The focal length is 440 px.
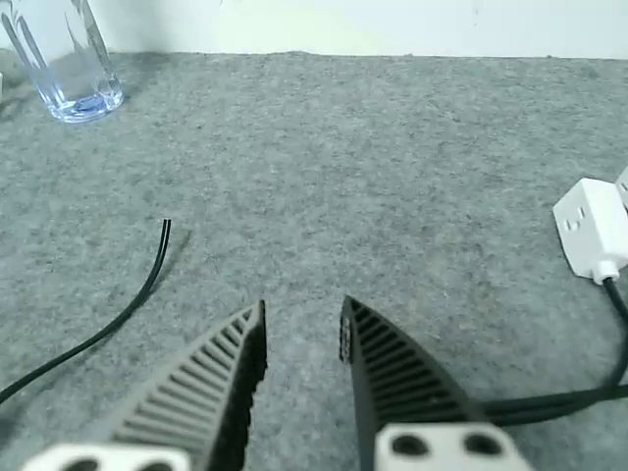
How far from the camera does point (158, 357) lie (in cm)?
21.7

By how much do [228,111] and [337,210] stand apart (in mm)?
147

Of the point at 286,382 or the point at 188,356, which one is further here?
the point at 286,382

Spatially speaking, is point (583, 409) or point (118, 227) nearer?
point (583, 409)

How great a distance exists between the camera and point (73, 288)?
24.7 centimetres

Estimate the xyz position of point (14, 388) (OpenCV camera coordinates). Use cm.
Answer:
(-13.3, 6.8, 19.7)

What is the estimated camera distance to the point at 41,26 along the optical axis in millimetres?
311

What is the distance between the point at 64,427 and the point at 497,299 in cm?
21.5

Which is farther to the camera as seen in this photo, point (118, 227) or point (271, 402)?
point (118, 227)

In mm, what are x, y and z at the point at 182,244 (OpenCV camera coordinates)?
(-78, 5, 267)

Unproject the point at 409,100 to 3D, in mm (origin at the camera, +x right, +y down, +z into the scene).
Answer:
(81, -112, 365)

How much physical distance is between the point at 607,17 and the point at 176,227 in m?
0.392

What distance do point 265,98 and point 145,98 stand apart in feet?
0.343

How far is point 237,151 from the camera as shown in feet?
1.074

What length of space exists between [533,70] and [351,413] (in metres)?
0.345

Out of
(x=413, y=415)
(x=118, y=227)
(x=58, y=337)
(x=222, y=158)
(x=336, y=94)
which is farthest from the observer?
(x=336, y=94)

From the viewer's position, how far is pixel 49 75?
0.335m

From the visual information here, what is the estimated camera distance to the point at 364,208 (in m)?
0.281

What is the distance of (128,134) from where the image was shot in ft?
1.143

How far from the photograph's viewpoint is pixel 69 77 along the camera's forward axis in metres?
0.343

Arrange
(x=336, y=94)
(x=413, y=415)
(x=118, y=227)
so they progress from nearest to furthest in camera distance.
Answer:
1. (x=413, y=415)
2. (x=118, y=227)
3. (x=336, y=94)

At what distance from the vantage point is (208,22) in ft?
1.365

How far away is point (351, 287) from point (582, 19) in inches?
12.90
